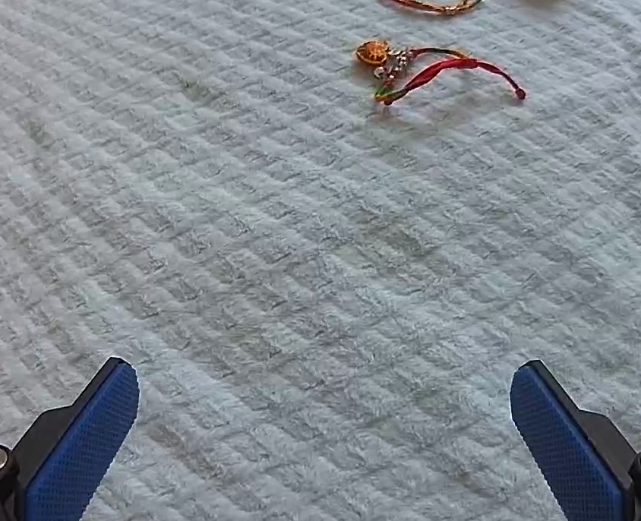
Q1. Quick one: depth of pixel <150, 231>?
A1. About 21.4 centimetres.

Q2. Pixel <509, 80> vs pixel <203, 401>: is the first one nearer the camera? (Y/N)
A2. N.

Q3. I'd like the distance from the camera to pixel <4, 297>.
A3. About 20.3 centimetres.

Q4. which is deeper pixel <520, 412> or pixel <638, 296>
A4. Pixel <638, 296>.

Q5. Work out how far pixel <203, 427> is from the camera's viewpoint.
A5. About 18.1 centimetres.

